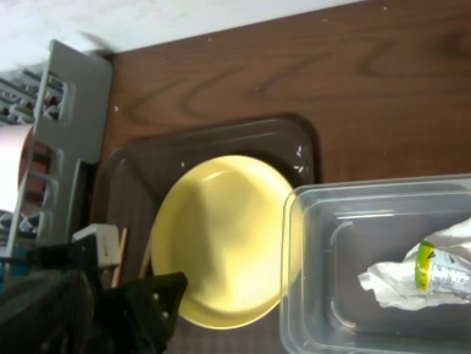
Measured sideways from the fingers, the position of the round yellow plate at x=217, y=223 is 75 millimetres to the left.
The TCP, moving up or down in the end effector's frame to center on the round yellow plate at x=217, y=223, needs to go 183 millimetres down.
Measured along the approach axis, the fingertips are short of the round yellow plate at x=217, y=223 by 313 millimetres.
